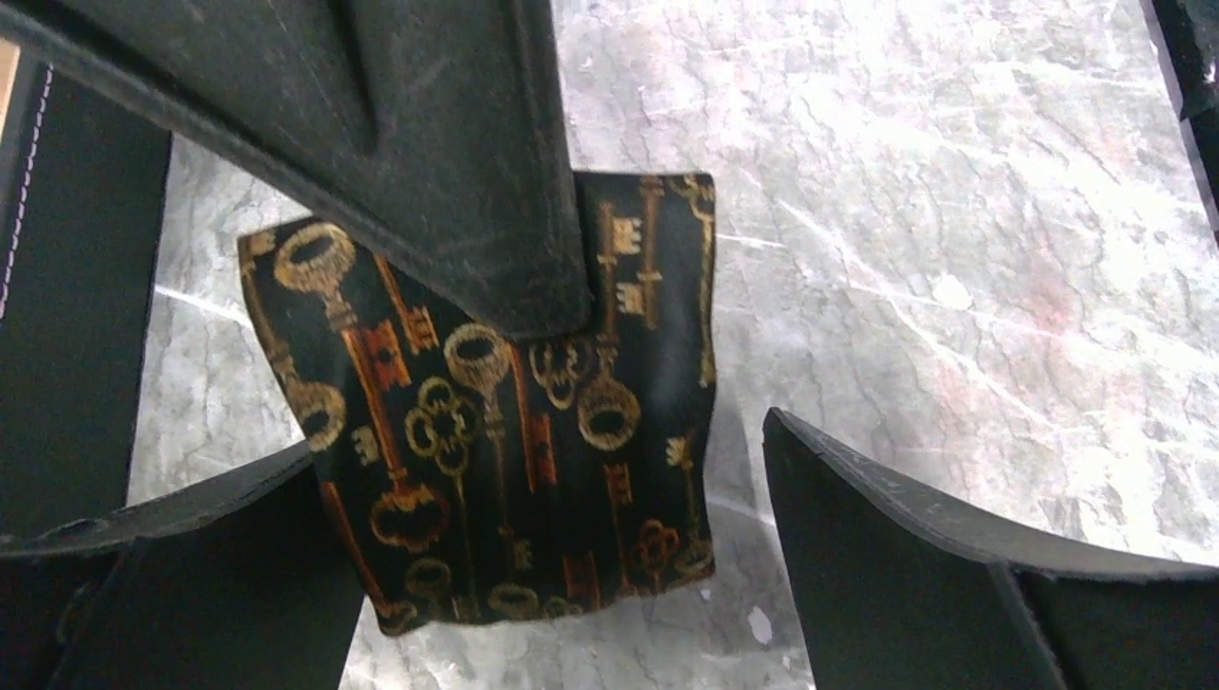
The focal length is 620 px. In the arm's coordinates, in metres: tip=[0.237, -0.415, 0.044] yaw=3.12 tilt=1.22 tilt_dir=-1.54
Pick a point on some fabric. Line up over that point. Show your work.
Fabric: at (509, 452)
Spot straight below the gripper: (582, 421)
Offset right in the image: about 0.000 m
Offset up in the image: about -0.017 m
Image right, in the arm's axes = (cos(yaw), sin(yaw)) = (cos(3.12), sin(3.12)) = (-1.000, 0.022)
Image up, in the arm's axes = (-sin(yaw), cos(yaw)) = (-0.022, -1.000)
Move = offset right * image right + offset up * image up = 0.000 * (-1.000, 0.022) + (-0.017) * (-0.022, -1.000) = (0.000, 0.017) m
New position = tip + move = (0.237, -0.415) + (0.000, 0.017) = (0.237, -0.398) m
Distance to move = sqrt(0.000^2 + 0.017^2) = 0.017 m
Lined up before the move (within 0.02 m)? 0.017 < 0.02, so yes
